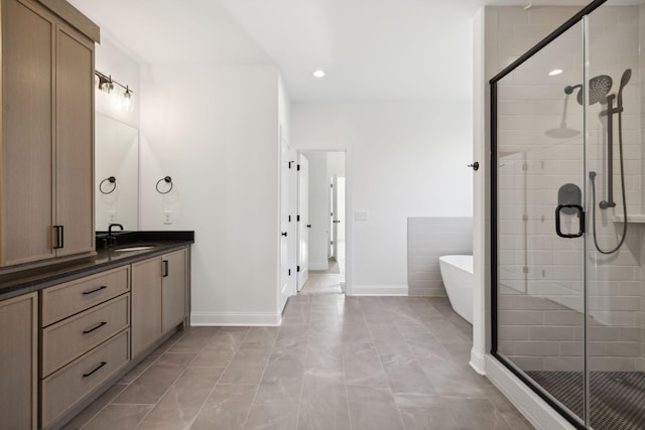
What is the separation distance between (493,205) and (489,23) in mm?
1260

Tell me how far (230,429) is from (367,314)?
2.04 m

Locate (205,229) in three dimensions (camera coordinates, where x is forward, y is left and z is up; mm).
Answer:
(3119, 1161, -139)

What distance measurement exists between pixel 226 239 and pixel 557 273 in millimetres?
2645

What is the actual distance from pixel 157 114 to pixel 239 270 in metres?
1.74

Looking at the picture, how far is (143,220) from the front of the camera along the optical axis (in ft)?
10.3

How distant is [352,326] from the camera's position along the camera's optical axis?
3.04 metres

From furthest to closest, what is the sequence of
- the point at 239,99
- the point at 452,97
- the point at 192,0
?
the point at 452,97 > the point at 239,99 > the point at 192,0

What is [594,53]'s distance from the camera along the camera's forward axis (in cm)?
157

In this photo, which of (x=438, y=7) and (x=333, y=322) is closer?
(x=438, y=7)

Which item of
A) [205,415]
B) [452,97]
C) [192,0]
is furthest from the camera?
[452,97]

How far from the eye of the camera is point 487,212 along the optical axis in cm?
217

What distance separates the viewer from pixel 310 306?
3.70 metres

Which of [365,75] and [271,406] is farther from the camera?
[365,75]

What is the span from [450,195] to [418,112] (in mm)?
1188

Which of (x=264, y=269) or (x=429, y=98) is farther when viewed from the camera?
(x=429, y=98)

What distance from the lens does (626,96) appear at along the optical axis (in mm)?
1701

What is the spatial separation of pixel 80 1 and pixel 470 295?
3940 millimetres

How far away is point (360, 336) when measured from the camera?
9.18 ft

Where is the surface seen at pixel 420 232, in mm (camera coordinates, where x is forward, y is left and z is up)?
(4156, -1294, -226)

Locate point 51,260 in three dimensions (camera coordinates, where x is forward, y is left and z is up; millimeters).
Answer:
(1631, 1399, -234)

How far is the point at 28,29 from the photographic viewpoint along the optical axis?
4.92 ft

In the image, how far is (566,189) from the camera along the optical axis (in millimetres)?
1700
